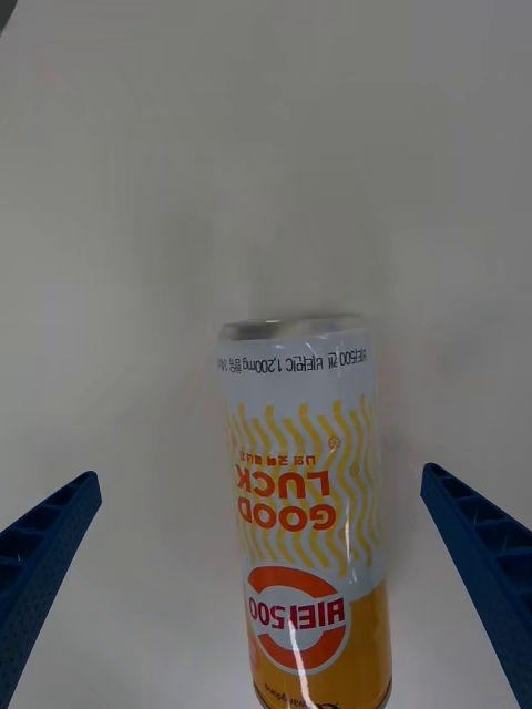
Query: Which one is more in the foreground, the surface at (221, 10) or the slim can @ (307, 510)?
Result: slim can @ (307, 510)
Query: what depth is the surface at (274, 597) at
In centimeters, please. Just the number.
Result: 13.7
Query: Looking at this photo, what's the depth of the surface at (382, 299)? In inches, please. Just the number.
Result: 6.4
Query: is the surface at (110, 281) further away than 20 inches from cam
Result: no
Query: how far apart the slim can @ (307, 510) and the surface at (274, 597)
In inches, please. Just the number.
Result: 1.3
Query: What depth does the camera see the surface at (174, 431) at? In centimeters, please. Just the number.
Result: 18.9
